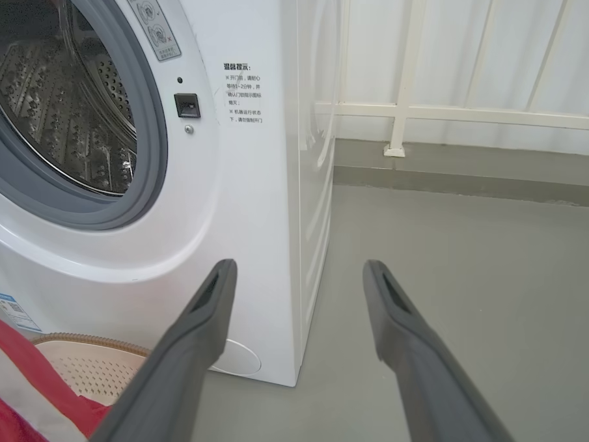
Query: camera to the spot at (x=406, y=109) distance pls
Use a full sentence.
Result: From the lens, the spot at (x=406, y=109) is about 1.178 m away.
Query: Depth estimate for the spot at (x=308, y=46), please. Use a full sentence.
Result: The distance from the camera to the spot at (x=308, y=46) comes out to 0.325 m.
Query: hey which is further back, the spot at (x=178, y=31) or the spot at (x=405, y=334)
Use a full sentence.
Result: When the spot at (x=178, y=31) and the spot at (x=405, y=334) are compared by camera distance, the farther is the spot at (x=178, y=31).
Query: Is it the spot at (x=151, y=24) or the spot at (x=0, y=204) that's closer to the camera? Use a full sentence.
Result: Comparing how far the spot at (x=151, y=24) and the spot at (x=0, y=204) are from the camera, the nearer is the spot at (x=151, y=24).
